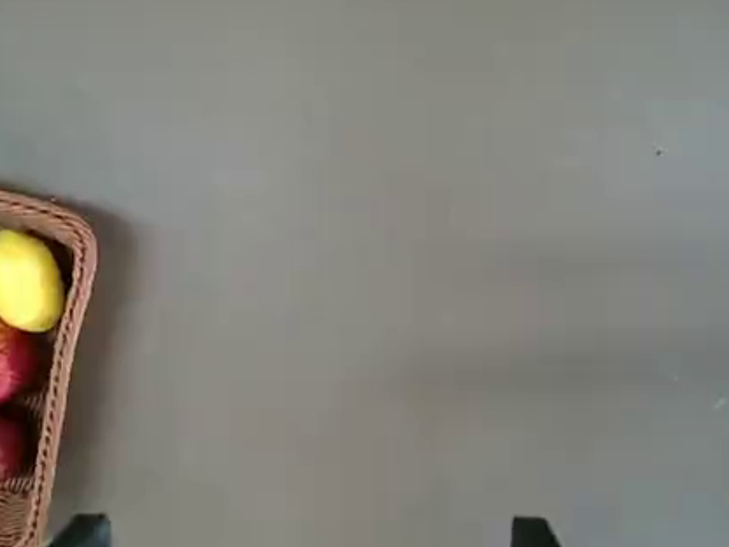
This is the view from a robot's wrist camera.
depth of the basket at (53, 402)
[meters]
I'd estimate 0.545 m.

Depth to pixel (142, 248), please. [meters]
0.584 m, roughly.

Tell me the distance from the camera to pixel (132, 314). [meters]
Estimated at 0.588 m.

How far apart are pixel (142, 248) and the basket at (53, 402) in real space, point to point? [meters]
~0.147 m

Along the viewing direction, how far away is pixel (11, 160)? [meters]
Its depth is about 0.577 m.

Could you estimate how far pixel (516, 99) is from the camera? [meters]
About 0.575 m.

